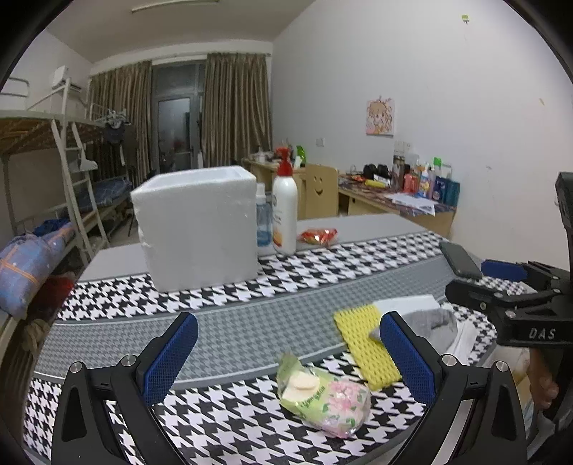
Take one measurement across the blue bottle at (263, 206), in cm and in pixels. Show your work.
True size ≈ 12.8 cm
Endpoints: (263, 183), (264, 246)
Apparent size = √((264 - 263)² + (246 - 183)²) = 63 px
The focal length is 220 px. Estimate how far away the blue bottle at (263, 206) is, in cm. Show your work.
Distance from the camera = focal length · true size / apparent size = 220 · 12.8 / 63 = 44.7 cm
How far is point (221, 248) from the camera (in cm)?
29.9
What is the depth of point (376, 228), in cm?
56.3
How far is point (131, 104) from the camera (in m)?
2.277
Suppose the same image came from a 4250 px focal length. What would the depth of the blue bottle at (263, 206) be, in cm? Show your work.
Distance from the camera = focal length · true size / apparent size = 4250 · 12.8 / 63 = 863.5 cm
